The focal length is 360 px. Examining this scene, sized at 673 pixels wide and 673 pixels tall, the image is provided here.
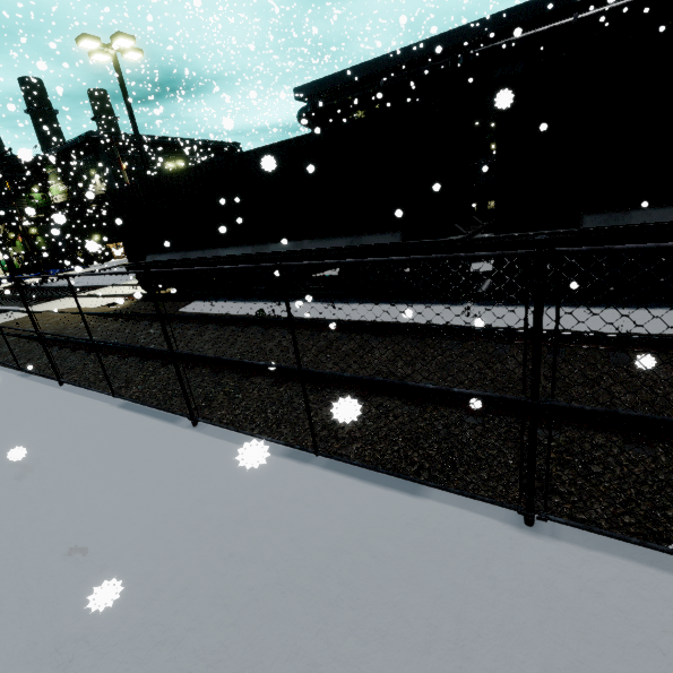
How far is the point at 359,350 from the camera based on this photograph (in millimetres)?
6390

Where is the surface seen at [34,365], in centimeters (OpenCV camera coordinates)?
(-702, 69, 859)

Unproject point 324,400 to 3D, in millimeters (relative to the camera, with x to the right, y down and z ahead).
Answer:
(-161, 871, 4877)

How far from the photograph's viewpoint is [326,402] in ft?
15.9

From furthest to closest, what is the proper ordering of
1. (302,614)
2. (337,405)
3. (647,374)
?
1. (647,374)
2. (302,614)
3. (337,405)

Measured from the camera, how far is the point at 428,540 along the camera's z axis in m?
2.85

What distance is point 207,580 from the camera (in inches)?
113

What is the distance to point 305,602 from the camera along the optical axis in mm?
2624

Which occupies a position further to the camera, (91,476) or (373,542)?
(91,476)

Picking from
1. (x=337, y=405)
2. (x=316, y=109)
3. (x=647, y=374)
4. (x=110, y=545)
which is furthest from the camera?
(x=316, y=109)

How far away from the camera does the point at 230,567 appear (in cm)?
297

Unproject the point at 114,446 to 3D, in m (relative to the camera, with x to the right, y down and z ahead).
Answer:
(-2.94, 1.46, 4.90)

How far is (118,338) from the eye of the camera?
31.1 ft

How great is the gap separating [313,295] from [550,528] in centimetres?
833

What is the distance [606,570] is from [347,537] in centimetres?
184

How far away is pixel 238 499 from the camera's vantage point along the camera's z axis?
358cm

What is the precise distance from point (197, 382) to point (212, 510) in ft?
9.75

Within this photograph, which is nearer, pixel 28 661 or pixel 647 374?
pixel 28 661

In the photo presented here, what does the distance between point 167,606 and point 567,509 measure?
10.4 feet

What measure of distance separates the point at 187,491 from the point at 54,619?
1281mm

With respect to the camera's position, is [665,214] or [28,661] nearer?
[28,661]

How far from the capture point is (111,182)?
46308 mm

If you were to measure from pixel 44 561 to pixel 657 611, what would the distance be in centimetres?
469
